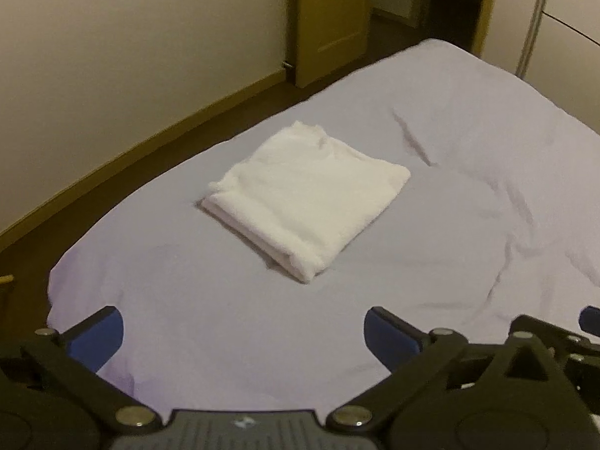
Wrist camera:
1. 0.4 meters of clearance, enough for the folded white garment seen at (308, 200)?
yes
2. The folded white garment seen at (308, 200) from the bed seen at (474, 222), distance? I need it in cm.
32.6 centimeters
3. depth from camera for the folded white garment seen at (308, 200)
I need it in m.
0.583 meters
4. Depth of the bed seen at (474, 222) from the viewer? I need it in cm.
60.7 centimeters
